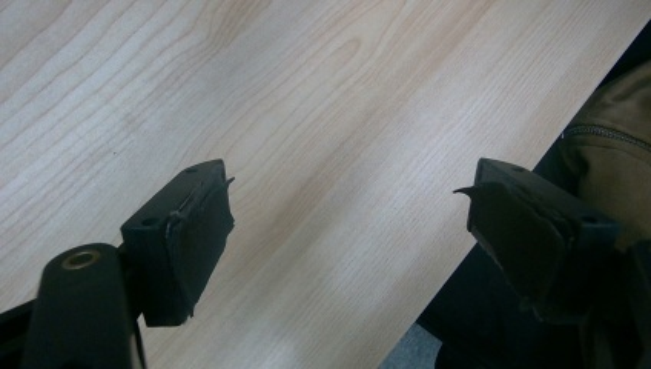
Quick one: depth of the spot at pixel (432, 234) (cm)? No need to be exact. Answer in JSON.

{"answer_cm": 19}

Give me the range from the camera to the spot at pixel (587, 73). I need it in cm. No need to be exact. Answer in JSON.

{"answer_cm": 20}

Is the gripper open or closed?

It is open.

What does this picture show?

Two black gripper fingers are held over a light surface with a wood grain, with something brown and fabric-like at the right edge.

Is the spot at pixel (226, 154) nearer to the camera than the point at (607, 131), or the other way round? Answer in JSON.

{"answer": "spot at pixel (226, 154)"}

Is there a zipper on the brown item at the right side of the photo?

Yes, there is.

